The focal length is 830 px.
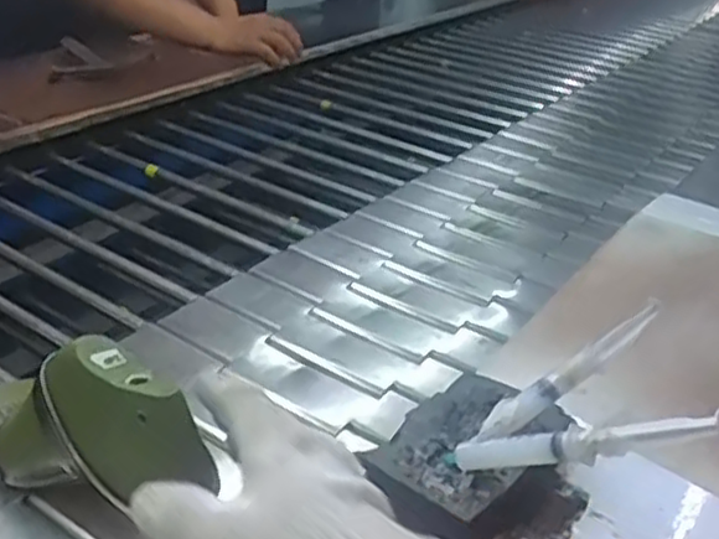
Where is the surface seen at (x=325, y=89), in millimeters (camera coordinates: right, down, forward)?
(-59, -312, 1431)

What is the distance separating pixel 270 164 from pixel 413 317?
393mm

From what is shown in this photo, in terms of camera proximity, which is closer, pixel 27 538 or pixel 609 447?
pixel 609 447

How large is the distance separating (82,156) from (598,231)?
0.68 m

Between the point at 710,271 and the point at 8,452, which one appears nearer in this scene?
the point at 8,452

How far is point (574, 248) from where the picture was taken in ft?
3.10

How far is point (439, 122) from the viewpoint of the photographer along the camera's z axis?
129.5 cm

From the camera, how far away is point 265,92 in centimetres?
138.0

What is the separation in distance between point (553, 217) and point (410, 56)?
2.428ft

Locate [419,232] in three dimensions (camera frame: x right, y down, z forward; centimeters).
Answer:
(6.9, -4.3, 95.6)

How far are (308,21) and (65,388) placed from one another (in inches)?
80.44

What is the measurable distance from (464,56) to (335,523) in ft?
4.62

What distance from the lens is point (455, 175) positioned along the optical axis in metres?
1.13

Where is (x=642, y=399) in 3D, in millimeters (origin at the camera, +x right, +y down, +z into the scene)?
(206, 95, 608)

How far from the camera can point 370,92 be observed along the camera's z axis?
1430 millimetres

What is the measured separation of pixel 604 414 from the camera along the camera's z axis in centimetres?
60.7

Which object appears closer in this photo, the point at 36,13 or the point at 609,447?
the point at 609,447

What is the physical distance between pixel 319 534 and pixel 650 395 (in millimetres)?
337

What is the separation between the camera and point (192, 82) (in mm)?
1341

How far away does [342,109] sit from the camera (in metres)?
1.34

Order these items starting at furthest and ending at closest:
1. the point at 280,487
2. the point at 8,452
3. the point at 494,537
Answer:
1. the point at 8,452
2. the point at 494,537
3. the point at 280,487

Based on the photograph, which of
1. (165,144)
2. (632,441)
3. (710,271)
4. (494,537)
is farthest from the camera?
(165,144)

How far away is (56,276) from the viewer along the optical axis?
2.702 feet
